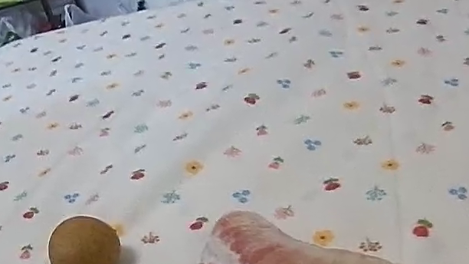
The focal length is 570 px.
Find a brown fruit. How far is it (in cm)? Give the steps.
Location: (83, 250)
Endpoints: (49, 255), (119, 241)
Apparent size = sqrt((119 - 49)^2 + (255 - 241)^2) = 71 px
True size ≈ 2.8 cm
Distance from the camera = focal length * true size / apparent size = 570 * 2.8 / 71 = 22.5 cm
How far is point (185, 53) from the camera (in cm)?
36.4
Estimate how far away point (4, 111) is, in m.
0.389
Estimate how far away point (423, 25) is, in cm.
30.4
